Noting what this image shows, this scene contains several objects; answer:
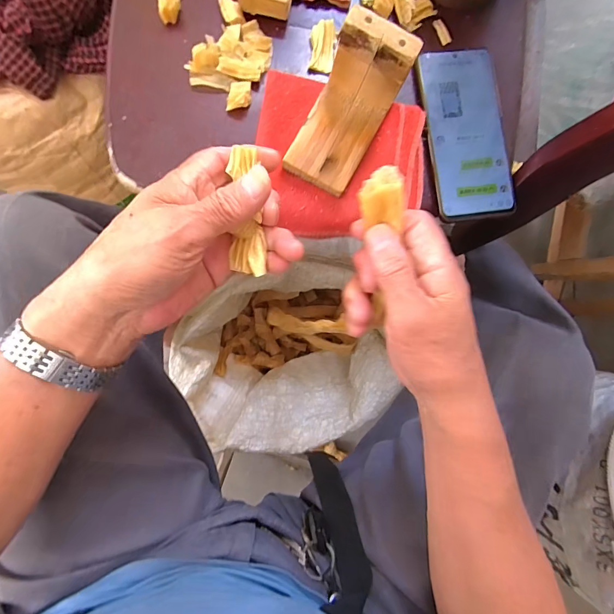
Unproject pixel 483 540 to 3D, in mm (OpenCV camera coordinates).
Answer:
(116, 152, 245)

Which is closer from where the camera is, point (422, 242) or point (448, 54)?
point (422, 242)

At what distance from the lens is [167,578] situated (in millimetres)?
296

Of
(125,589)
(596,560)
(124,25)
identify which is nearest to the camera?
(125,589)

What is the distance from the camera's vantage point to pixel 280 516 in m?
0.405

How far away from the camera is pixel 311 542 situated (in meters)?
0.354

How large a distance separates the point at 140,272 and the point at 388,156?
255 millimetres

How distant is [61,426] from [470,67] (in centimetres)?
45.3

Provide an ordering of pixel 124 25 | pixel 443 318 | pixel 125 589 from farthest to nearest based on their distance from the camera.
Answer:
1. pixel 124 25
2. pixel 125 589
3. pixel 443 318

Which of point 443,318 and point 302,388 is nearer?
point 443,318

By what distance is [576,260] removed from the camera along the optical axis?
2.052 feet

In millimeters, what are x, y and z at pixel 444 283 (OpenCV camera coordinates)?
(83, -14, 225)

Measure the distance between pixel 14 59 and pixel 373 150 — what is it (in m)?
0.486

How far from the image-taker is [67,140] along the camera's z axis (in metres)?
0.552

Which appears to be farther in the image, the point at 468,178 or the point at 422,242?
the point at 468,178

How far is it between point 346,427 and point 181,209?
0.411 meters

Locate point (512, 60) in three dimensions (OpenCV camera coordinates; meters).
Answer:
(0.209, -0.250, 0.381)

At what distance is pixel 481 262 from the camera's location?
546 millimetres

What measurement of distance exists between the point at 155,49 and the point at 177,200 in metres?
0.225

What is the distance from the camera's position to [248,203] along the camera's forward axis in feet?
0.719

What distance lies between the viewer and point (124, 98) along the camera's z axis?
0.338m

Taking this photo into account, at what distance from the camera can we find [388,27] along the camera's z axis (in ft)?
0.909
